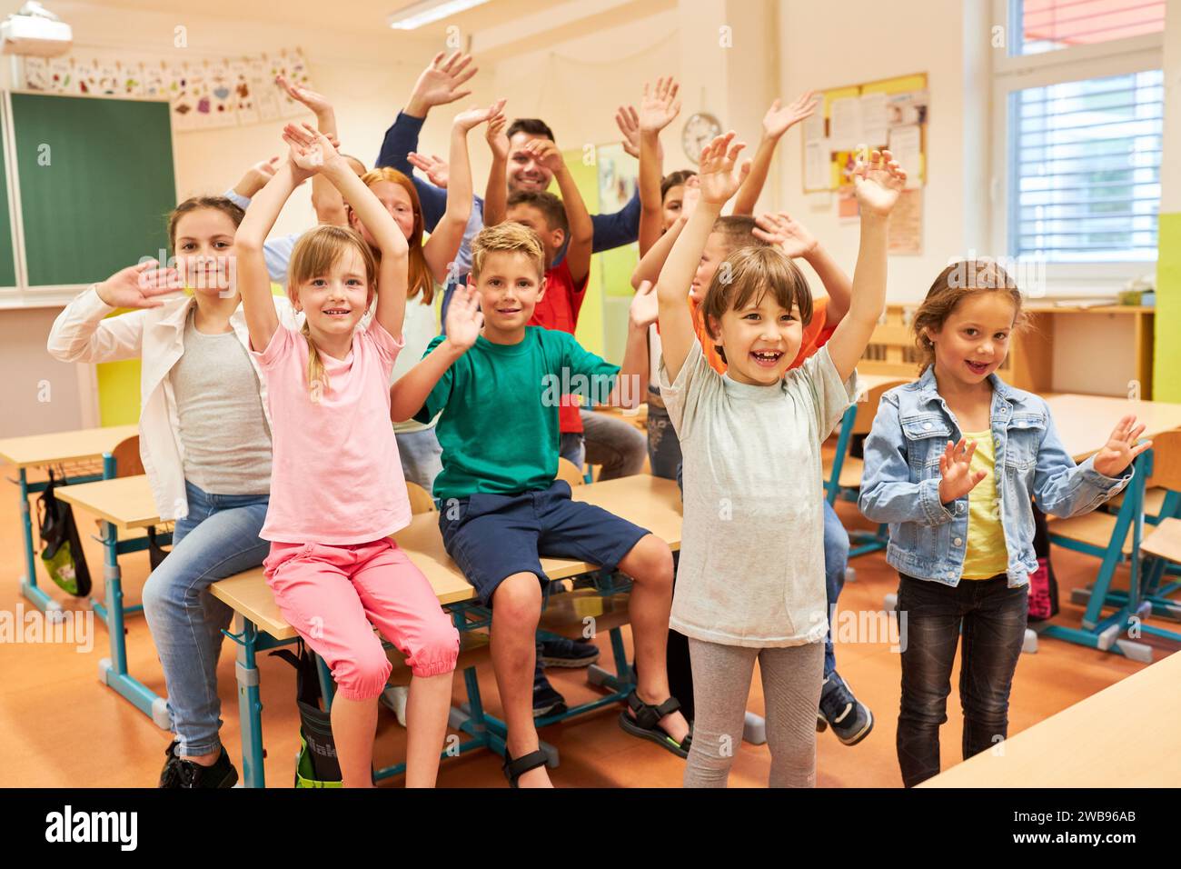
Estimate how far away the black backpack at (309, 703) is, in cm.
199.0
